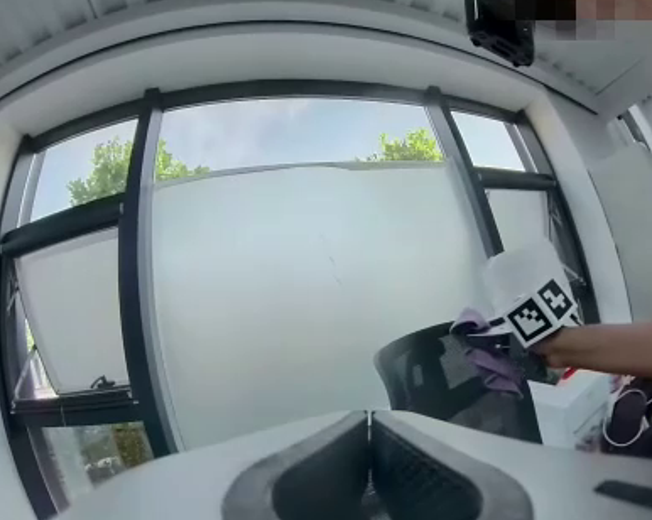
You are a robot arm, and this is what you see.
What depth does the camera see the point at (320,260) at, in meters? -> 1.155 meters
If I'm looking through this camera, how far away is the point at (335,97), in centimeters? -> 145.3 centimeters
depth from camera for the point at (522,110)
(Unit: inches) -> 64.9 inches
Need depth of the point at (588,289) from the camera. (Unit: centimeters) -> 128.8 centimeters
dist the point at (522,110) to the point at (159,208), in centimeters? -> 270.9 centimeters
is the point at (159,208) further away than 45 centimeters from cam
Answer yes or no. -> yes
